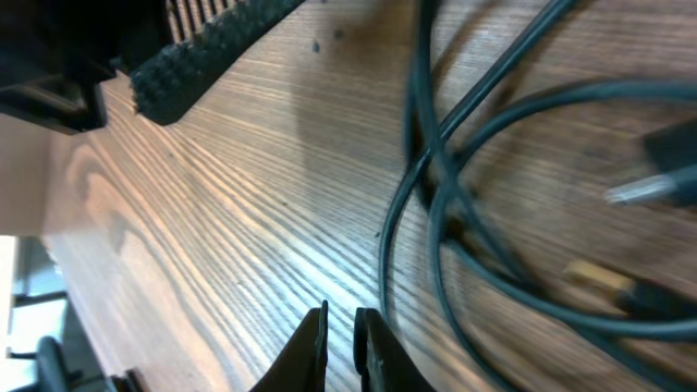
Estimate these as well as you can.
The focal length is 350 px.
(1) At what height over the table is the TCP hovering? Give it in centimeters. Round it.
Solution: About 5 cm
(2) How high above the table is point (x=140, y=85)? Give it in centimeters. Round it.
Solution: About 8 cm
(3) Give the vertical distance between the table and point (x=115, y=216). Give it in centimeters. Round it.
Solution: About 0 cm
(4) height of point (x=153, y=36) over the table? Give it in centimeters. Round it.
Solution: About 7 cm
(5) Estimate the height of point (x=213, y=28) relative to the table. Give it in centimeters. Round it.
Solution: About 6 cm
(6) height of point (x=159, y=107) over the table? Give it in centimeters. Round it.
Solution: About 7 cm
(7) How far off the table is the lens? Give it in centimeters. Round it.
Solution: About 13 cm
